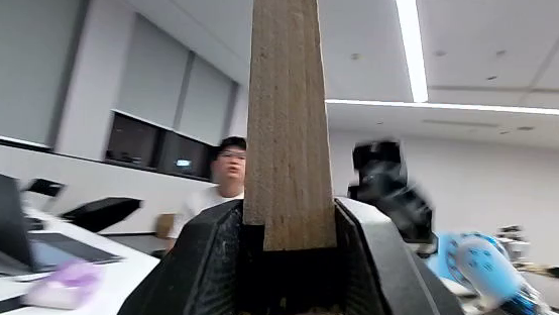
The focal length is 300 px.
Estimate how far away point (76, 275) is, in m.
0.639
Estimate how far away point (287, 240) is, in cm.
8.5
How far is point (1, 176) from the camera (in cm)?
69.4
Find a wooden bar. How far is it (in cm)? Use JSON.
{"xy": [289, 199], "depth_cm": 9.0}
